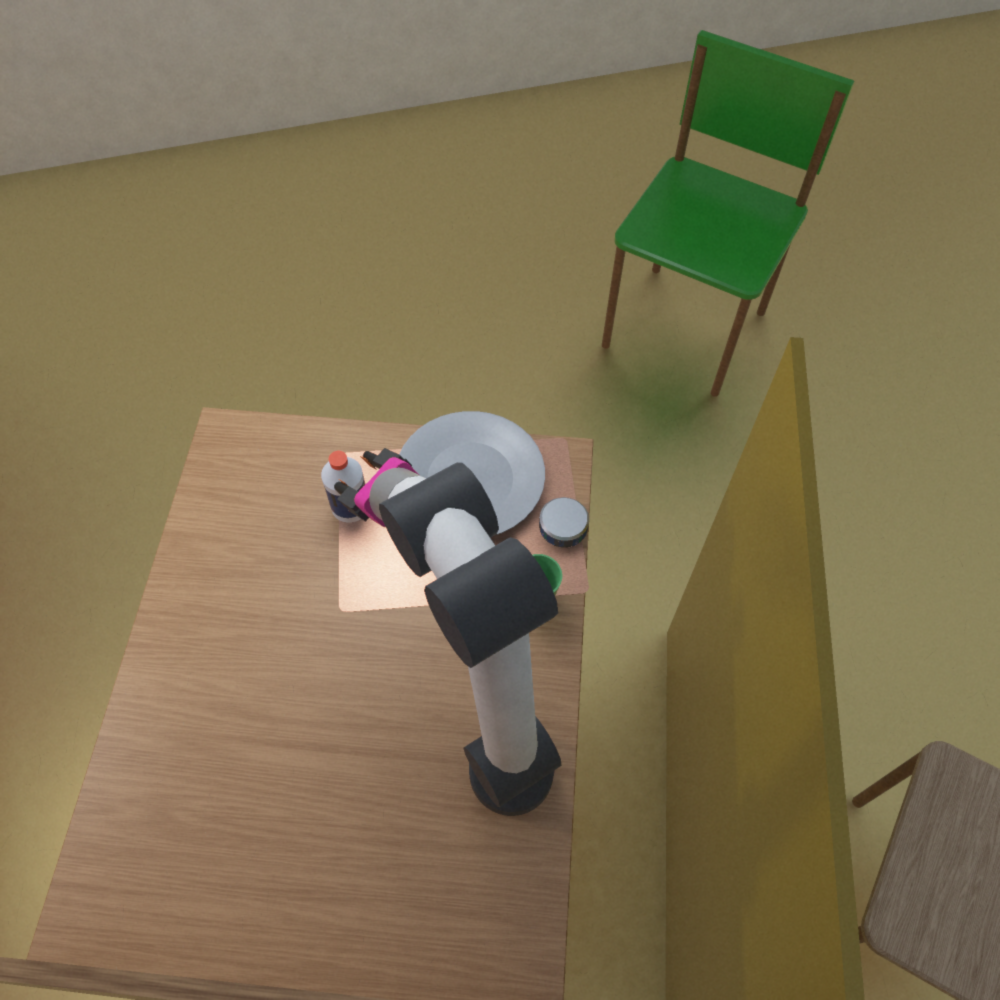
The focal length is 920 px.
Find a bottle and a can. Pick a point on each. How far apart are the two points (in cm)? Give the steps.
Bottle: at (348, 475), depth ≈ 151.3 cm
Can: at (564, 522), depth ≈ 157.3 cm
Offset in the image plane ≈ 36.7 cm
Depth offset = 157.3 − 151.3 = 6.0 cm
Straight-line distance = √(offset in the image plane² + depth offset²) = √(36.7² + 6.0²) = 37.2 cm
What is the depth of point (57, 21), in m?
2.967
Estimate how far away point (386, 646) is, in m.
1.496
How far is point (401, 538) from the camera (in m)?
1.042
